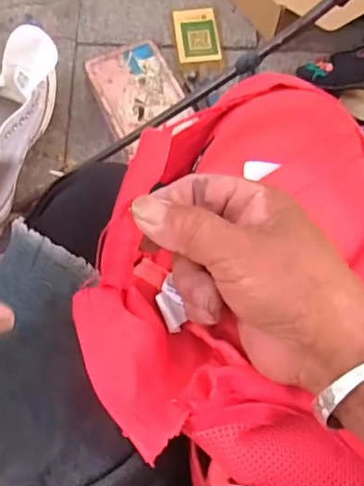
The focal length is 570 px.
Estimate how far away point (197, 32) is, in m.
0.906
